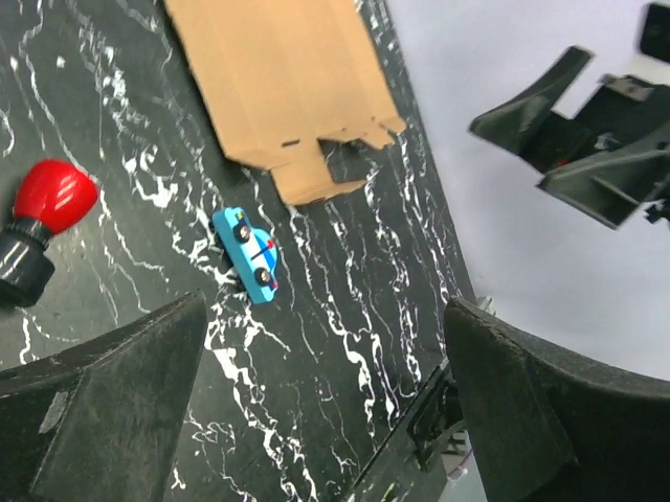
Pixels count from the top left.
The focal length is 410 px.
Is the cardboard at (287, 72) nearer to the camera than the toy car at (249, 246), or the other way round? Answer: toy car
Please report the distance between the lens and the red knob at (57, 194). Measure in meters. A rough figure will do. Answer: 0.22
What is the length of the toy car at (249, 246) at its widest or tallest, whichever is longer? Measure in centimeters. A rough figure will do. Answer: 8
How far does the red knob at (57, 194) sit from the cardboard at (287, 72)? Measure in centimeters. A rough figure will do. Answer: 29
